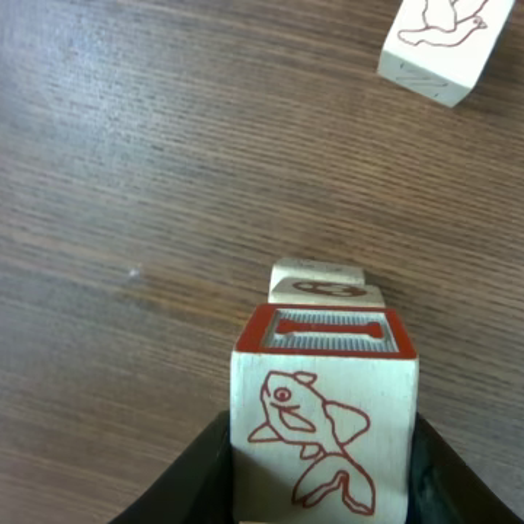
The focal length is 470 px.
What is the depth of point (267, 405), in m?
0.082
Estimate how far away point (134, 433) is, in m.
0.196
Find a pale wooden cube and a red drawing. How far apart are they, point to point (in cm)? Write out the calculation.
Pale wooden cube: pixel (323, 358), depth ~ 8.2 cm
Red drawing: pixel (312, 422), depth ~ 8.3 cm
Gap in the image plane ~ 1.2 cm
Depth gap = 8.3 - 8.2 = 0.1 cm
Total distance = sqrt(gap in the image plane**2 + depth gap**2) = sqrt(1.2**2 + 0.1**2) = 1.2 cm
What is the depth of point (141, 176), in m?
0.183
